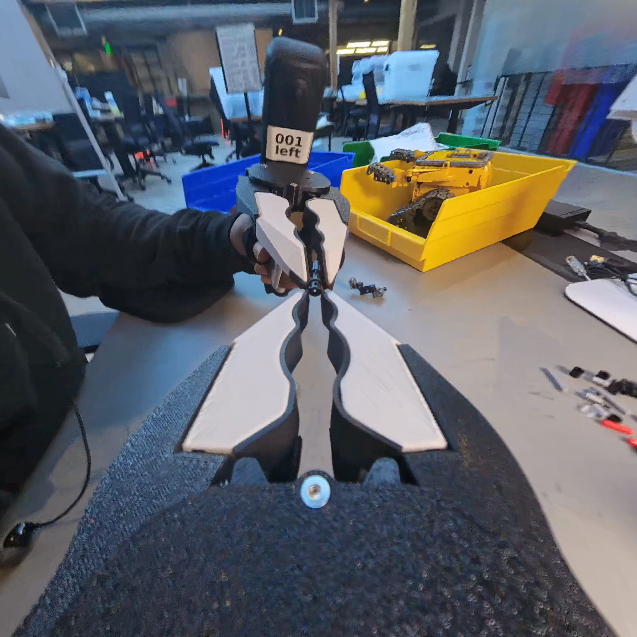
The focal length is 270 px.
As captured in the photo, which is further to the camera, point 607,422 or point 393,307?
point 393,307

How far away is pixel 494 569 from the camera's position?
42mm

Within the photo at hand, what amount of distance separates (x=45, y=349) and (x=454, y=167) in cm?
51.0

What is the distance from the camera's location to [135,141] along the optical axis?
11.376 ft

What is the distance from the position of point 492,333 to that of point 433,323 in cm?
5.8

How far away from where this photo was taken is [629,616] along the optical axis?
0.129 m

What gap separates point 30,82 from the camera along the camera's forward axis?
1850mm

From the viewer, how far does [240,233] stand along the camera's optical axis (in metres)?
0.295

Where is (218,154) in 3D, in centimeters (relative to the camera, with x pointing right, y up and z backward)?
(-164.8, 270.2, -440.2)

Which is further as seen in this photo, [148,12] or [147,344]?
[148,12]

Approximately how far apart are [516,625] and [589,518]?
196 mm

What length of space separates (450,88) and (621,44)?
7.024ft

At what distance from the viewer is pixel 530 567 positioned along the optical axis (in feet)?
0.140

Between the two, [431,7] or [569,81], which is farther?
[431,7]

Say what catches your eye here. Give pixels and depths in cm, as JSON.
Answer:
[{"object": "yellow bin", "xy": [458, 213], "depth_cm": 33.4}, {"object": "tracked toy vehicle", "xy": [441, 179], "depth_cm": 38.0}, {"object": "small assembly", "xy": [367, 288], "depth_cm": 34.1}, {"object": "blue bin", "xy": [213, 186], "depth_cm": 55.0}, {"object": "white disc", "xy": [606, 303], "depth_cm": 30.0}]

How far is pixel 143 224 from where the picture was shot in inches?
13.19

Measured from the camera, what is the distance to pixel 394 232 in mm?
373

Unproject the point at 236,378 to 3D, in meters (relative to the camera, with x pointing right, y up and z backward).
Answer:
(-0.025, -0.018, -0.081)
